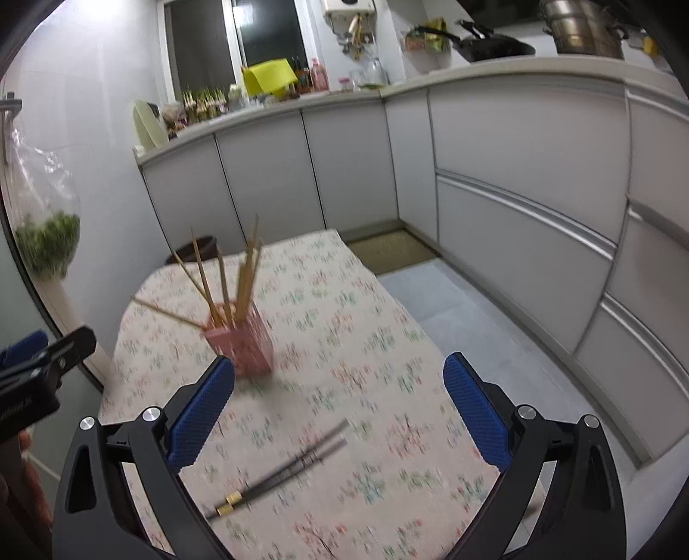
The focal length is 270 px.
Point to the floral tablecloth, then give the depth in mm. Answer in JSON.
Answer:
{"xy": [379, 344], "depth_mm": 381}

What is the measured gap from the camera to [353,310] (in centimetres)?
45.7

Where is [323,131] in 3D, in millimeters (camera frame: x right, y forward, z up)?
(-77, 1059, 693)

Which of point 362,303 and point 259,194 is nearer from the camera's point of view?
point 362,303

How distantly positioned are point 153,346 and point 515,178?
952 mm

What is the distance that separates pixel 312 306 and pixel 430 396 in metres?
0.276

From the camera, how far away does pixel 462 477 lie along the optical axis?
19.4 cm

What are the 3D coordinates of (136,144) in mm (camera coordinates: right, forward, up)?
(-953, 830, 654)

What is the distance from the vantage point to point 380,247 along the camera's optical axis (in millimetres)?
1307

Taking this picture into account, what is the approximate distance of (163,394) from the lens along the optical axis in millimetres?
353

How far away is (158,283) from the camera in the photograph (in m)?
0.634

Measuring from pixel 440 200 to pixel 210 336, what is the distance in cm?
92.6

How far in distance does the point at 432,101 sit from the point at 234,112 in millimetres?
1256

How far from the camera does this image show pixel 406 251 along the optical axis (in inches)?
48.83

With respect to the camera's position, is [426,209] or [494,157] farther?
[426,209]

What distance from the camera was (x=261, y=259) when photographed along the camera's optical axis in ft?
2.236

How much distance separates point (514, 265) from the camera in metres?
0.656

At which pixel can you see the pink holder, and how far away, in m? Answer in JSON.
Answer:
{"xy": [241, 344], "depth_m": 0.337}

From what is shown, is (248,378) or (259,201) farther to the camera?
(259,201)
